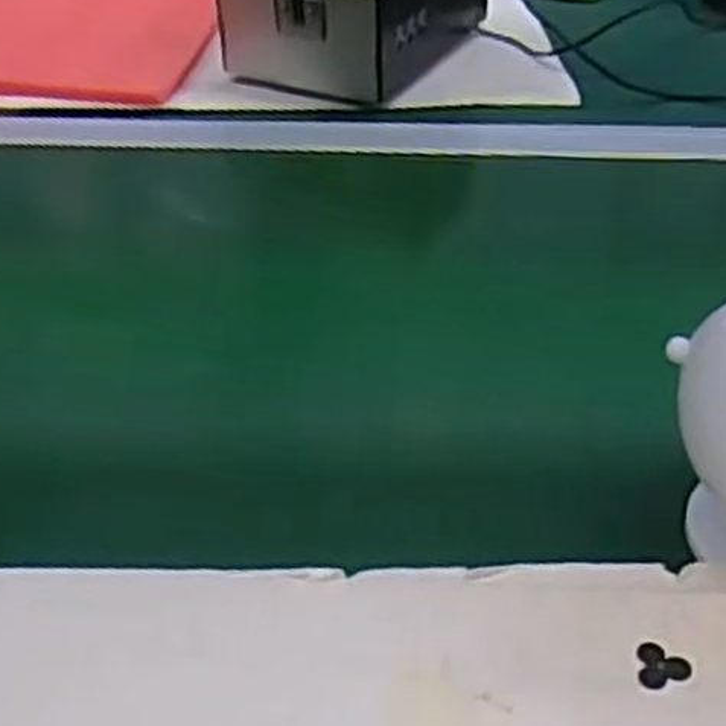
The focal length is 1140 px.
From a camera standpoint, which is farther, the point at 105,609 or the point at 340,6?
the point at 340,6

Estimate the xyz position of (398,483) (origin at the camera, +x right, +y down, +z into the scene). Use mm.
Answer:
(40, 138, 1304)

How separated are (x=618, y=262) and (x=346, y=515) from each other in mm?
419

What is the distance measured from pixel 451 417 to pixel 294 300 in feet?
0.730

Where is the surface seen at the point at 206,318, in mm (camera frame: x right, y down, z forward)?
(-172, -48, 1267)

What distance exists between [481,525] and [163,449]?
1.206ft

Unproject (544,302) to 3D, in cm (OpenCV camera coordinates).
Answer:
(20.5, -6.9, 128.4)

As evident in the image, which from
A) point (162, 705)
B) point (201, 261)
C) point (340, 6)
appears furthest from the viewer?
point (201, 261)

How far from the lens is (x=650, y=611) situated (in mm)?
406

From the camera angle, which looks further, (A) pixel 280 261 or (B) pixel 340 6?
(A) pixel 280 261

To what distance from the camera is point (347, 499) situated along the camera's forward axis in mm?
1304

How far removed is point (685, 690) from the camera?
37.9 centimetres

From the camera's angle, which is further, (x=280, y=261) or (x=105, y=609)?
(x=280, y=261)

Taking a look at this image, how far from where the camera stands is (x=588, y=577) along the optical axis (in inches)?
16.45

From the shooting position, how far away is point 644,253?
1258mm

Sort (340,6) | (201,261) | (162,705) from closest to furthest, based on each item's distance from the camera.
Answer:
(162,705)
(340,6)
(201,261)

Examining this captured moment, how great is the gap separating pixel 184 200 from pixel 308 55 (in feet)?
1.586

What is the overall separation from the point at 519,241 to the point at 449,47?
0.445 metres

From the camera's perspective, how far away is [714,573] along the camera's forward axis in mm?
418

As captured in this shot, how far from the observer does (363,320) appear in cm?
129.5

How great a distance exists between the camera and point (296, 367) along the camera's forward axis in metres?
1.298

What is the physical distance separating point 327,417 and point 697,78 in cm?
62.9

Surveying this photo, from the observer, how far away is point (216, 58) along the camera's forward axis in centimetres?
83.1
